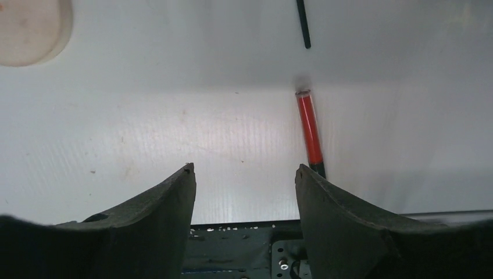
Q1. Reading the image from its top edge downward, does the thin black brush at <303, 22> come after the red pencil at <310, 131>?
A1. no

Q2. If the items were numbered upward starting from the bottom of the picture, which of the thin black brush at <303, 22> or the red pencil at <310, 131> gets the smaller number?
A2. the red pencil

